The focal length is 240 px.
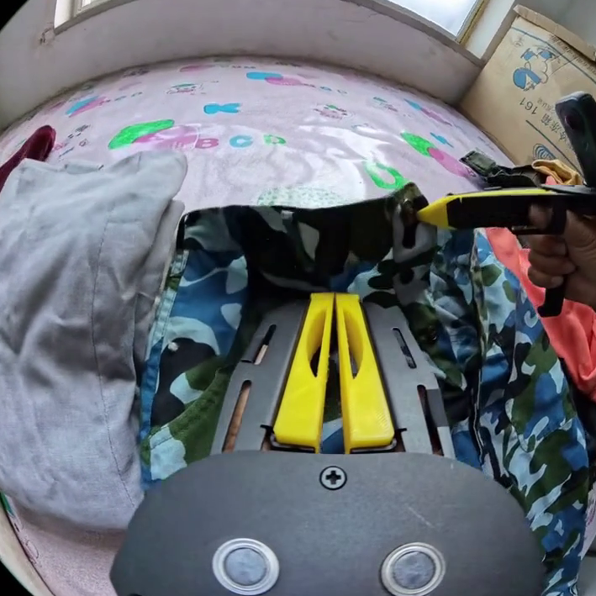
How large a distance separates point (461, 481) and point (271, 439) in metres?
0.055

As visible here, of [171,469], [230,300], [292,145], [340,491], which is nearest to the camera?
[340,491]

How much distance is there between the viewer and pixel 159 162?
18.7cm

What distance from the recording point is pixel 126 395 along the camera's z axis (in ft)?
0.508

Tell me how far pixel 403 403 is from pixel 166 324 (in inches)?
7.89

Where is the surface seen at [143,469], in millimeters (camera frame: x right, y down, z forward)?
(-123, 128, 131)

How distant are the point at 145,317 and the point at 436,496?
0.221m

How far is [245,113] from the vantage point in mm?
461

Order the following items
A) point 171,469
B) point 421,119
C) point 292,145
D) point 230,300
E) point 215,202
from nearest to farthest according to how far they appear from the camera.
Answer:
point 171,469
point 230,300
point 215,202
point 292,145
point 421,119

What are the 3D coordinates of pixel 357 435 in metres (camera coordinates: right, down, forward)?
(0.016, 0.040, 0.060)

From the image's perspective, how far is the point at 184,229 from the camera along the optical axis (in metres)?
0.232

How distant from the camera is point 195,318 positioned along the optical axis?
20.5cm

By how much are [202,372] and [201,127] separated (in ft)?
1.623

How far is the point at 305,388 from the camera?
7.5 centimetres

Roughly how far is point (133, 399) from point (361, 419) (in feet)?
0.619

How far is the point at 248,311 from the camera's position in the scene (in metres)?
0.221

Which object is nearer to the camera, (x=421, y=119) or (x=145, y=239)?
(x=145, y=239)

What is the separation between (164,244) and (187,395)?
0.435 feet

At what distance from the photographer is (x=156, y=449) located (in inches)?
5.42

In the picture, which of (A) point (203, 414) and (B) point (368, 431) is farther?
(A) point (203, 414)

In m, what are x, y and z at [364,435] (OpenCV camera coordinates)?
(0.018, 0.040, 0.060)

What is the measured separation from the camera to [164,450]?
139 millimetres

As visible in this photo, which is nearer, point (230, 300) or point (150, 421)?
point (150, 421)
